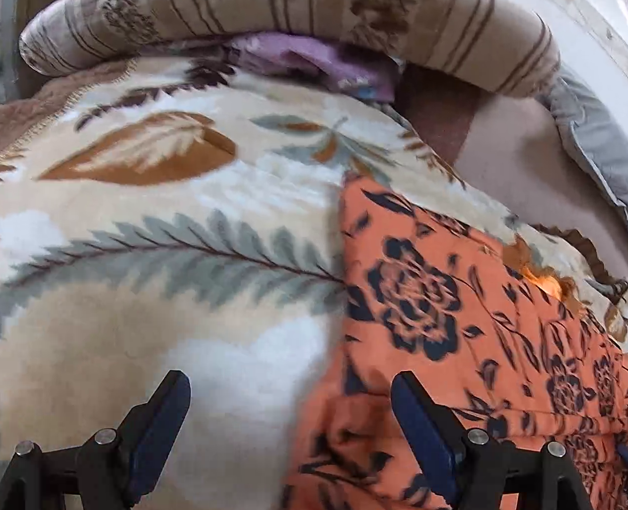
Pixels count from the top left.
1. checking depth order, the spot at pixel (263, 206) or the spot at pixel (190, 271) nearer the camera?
spot at pixel (190, 271)
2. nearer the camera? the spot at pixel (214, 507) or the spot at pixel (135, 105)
spot at pixel (214, 507)
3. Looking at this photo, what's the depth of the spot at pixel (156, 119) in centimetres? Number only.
24.1
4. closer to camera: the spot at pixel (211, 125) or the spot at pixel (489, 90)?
spot at pixel (211, 125)
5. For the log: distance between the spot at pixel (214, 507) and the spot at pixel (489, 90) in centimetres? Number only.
46.8
